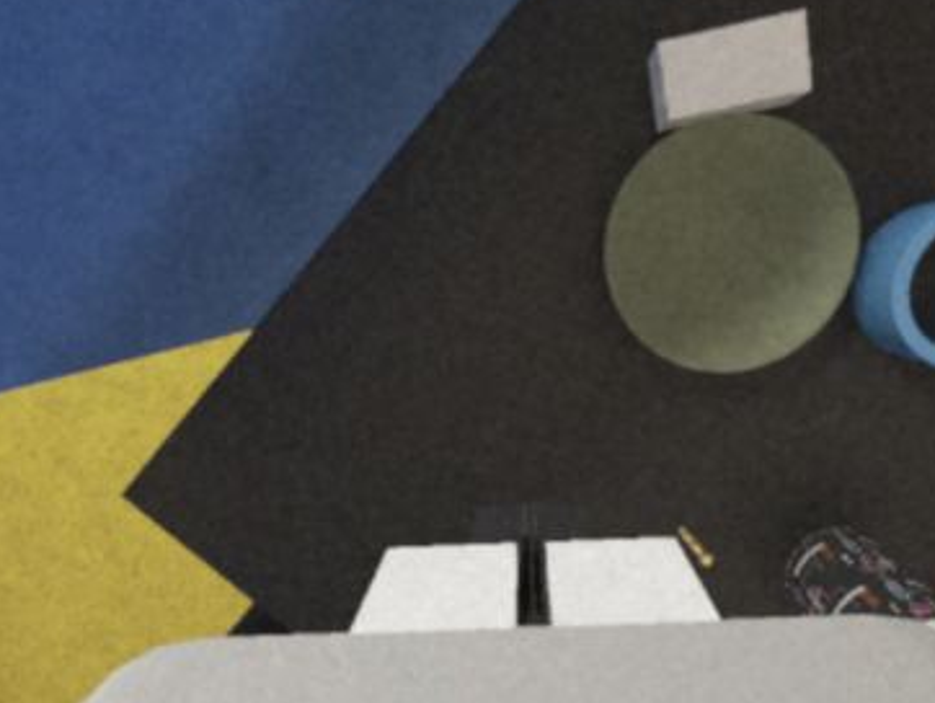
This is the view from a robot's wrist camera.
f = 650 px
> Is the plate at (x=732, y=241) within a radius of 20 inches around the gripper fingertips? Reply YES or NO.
YES.
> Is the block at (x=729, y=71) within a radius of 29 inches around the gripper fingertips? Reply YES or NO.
YES.
